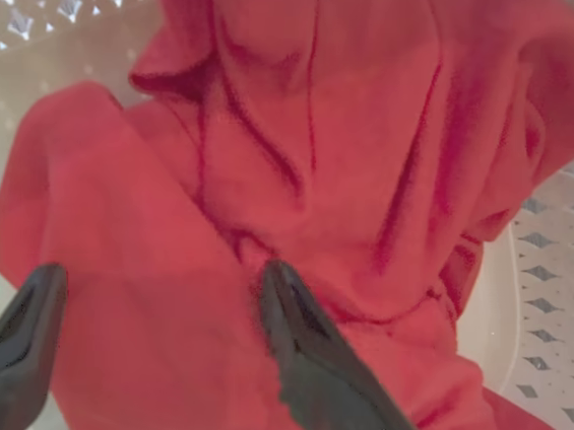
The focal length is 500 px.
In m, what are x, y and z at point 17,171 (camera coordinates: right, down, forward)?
(-0.060, -0.010, 0.102)

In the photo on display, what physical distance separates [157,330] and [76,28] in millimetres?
74

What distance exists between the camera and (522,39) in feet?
0.390

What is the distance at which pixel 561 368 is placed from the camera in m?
0.188

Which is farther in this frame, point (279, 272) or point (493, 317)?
point (493, 317)

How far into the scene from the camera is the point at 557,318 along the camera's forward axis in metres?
0.187

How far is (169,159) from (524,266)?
13.9 centimetres

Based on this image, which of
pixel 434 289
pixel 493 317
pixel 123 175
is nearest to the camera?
pixel 123 175

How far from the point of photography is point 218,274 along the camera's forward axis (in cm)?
10.3

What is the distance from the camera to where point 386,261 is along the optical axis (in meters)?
0.124

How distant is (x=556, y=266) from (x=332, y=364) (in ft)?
0.419

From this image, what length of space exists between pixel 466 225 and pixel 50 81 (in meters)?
0.118

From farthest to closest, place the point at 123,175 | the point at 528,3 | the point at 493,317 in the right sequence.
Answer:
the point at 493,317, the point at 528,3, the point at 123,175

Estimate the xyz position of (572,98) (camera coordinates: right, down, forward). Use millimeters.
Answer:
(67, -28, 134)

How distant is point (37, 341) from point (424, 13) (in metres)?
0.106

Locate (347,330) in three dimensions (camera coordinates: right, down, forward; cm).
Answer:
(1.4, 2.8, 12.4)

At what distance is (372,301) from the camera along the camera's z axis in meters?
0.126

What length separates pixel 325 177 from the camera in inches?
4.50

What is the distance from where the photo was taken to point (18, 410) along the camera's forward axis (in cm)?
7.0

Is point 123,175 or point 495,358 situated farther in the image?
point 495,358

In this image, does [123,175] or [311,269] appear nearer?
[123,175]

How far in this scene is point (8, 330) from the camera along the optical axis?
0.259ft

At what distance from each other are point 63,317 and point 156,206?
3.2 cm
